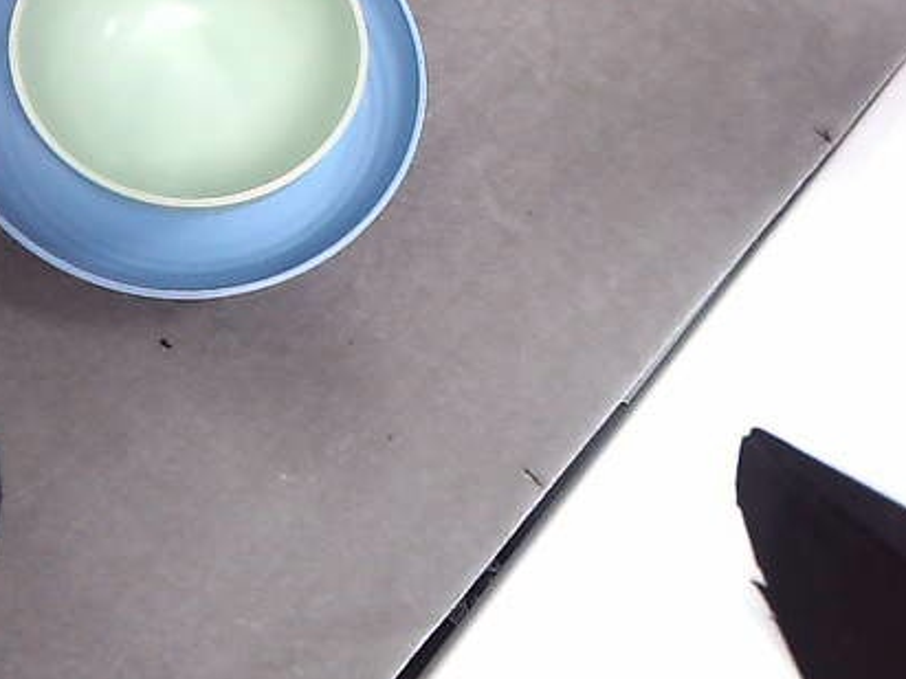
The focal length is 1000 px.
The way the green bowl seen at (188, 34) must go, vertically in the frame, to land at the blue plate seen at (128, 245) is down.
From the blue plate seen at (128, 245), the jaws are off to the right as seen in the photo.
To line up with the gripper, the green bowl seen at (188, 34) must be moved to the right in this image.
